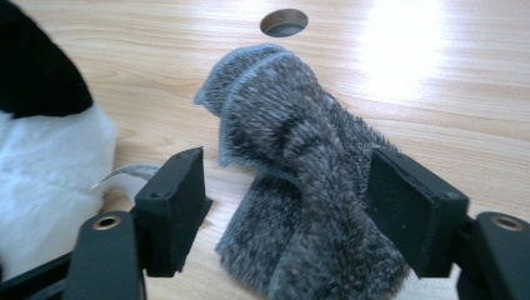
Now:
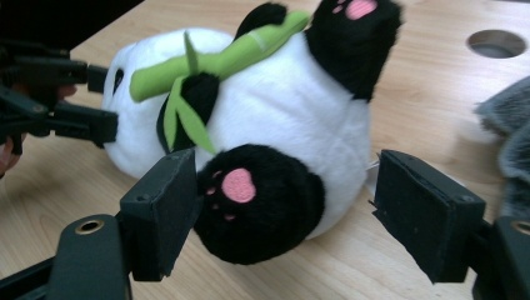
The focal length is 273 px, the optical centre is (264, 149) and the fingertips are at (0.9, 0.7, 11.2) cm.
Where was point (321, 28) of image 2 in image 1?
out of view
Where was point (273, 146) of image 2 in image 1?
out of view
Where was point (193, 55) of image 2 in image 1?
out of view
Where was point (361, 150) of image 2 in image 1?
[53, 173]
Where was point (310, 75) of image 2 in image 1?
out of view
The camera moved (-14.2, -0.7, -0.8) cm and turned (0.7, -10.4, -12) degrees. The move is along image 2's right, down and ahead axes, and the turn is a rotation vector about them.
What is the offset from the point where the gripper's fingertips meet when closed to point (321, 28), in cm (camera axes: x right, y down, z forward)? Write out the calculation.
Match in image 1: out of view, so can't triangulate
Depth by eye ≈ 14.7 cm
Right of the camera = (x - centre x) × depth / focal length = (321 - 264) × 14.7 / 273 = 3.1 cm
Down from the camera = (y - centre y) × depth / focal length = (28 - 149) × 14.7 / 273 = -6.5 cm
Offset = (right, down, depth) - fingertips = (3.1, -6.5, 14.7) - (0.9, 0.7, 11.2) = (2.2, -7.2, 3.5) cm
Is that point where the fingertips would close? no
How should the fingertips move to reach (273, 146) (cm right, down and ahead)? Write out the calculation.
Match in image 1: out of view, so can't triangulate
Depth by eye ≈ 14.3 cm
Right of the camera = (x - centre x) × depth / focal length = (273 - 264) × 14.3 / 273 = 0.5 cm
Down from the camera = (y - centre y) × depth / focal length = (146 - 149) × 14.3 / 273 = -0.2 cm
Offset = (right, down, depth) - fingertips = (0.5, -0.2, 14.3) - (0.9, 0.7, 11.2) = (-0.4, -0.9, 3.1) cm
Is that point where the fingertips would close? no
